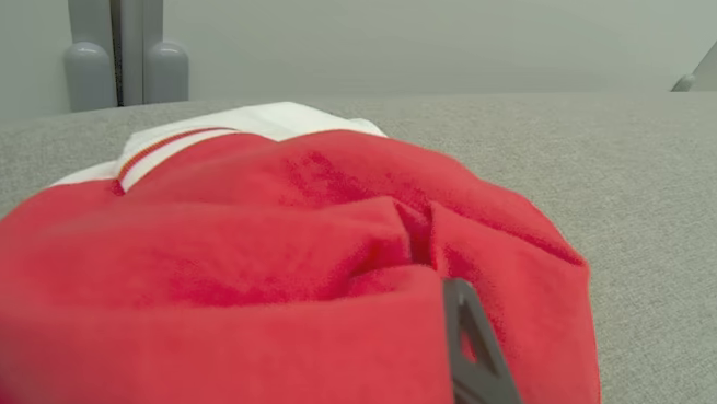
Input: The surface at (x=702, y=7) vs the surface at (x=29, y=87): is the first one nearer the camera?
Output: No
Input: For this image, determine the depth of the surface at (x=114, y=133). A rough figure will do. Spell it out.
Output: Thirty-one centimetres
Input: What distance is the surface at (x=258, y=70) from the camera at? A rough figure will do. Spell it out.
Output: Sixty-four centimetres
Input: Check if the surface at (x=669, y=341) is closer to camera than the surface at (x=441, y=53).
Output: Yes
